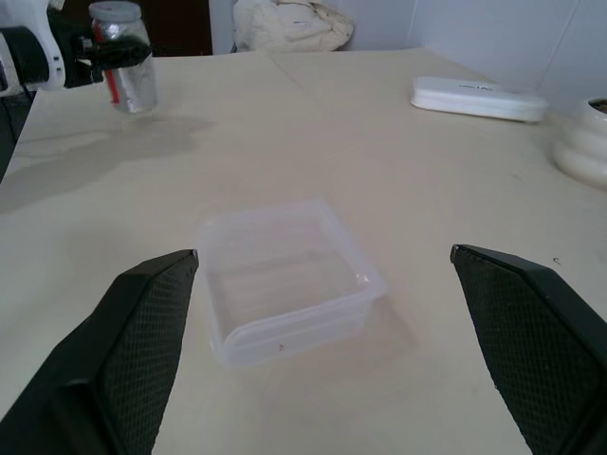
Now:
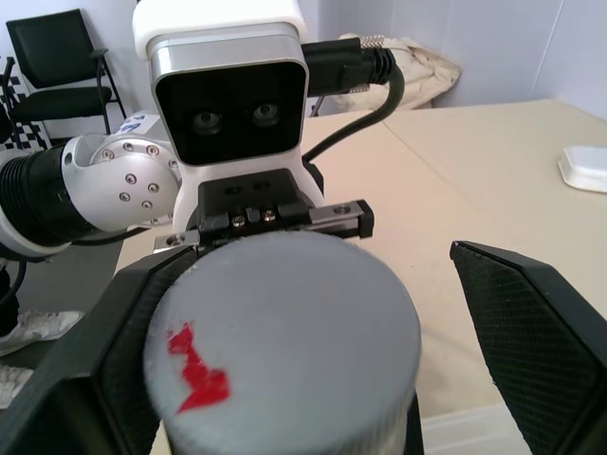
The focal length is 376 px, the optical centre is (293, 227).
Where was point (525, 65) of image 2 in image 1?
[402, 20]
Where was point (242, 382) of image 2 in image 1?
moved
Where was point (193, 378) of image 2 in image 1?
moved
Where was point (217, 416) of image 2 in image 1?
moved
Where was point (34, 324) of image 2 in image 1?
out of view
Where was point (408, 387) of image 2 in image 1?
moved
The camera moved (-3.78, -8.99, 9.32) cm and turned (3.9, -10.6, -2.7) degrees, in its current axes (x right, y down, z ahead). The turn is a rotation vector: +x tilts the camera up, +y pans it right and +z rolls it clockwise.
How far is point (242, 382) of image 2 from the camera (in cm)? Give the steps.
Same point in image 1: it moved, so can't triangulate
Depth ≈ 6.1 cm
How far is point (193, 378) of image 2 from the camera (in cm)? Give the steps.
Same point in image 1: it moved, so can't triangulate
Depth ≈ 6.2 cm
